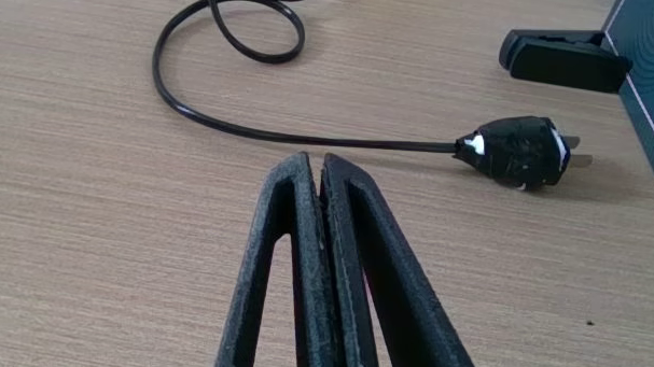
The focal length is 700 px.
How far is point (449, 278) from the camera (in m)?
0.268
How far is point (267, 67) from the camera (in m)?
0.367
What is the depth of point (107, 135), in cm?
30.7
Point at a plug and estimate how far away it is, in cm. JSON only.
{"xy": [516, 147], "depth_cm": 30.8}
